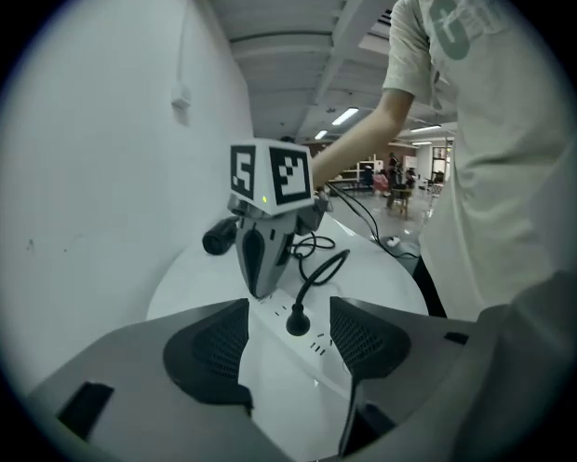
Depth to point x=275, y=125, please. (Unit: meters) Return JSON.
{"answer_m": 3.425}
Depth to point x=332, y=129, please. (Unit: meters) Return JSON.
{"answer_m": 3.970}
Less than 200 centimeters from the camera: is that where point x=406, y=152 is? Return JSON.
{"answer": false}
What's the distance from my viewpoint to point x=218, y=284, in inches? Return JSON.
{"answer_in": 10.3}
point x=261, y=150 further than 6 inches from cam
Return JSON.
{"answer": false}
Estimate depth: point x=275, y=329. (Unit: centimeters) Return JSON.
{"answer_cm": 15.4}
